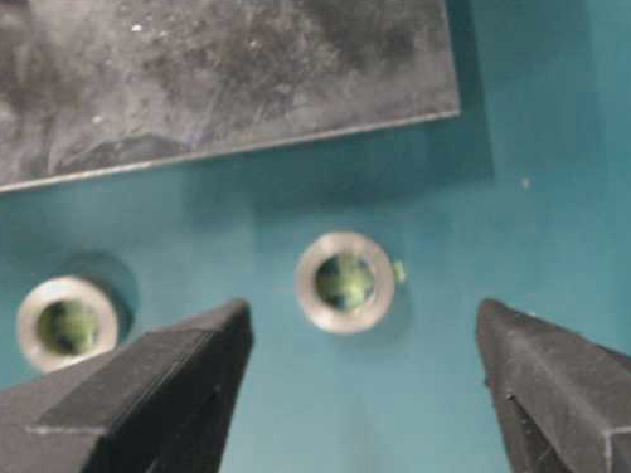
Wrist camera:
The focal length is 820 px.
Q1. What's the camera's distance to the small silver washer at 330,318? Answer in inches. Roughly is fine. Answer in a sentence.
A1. The small silver washer at 330,318 is at a depth of 8 in.

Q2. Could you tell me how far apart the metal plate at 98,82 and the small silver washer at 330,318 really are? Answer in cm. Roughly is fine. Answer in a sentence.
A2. The distance of the metal plate at 98,82 from the small silver washer at 330,318 is about 8 cm.

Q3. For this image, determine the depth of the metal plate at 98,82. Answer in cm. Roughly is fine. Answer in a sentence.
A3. The metal plate at 98,82 has a depth from the camera of 18 cm.

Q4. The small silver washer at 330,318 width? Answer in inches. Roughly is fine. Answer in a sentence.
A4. In reality, the small silver washer at 330,318 is 1 in wide.

